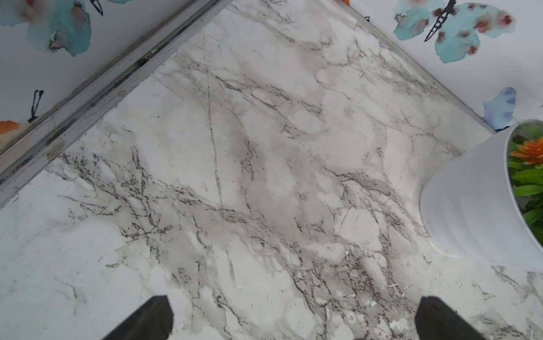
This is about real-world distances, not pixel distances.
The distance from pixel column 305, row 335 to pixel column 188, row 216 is 14.8 centimetres.
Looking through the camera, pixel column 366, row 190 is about 29.4 centimetres away.
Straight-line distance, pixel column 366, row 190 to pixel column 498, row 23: 26.8 centimetres.
